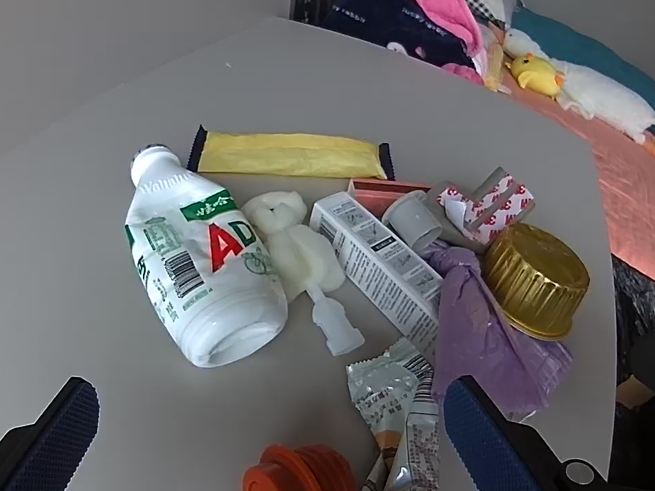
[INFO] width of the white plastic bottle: 6.3 cm.
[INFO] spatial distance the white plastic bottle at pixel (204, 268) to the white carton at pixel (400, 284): 10.1 cm.
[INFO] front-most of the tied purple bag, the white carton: The tied purple bag.
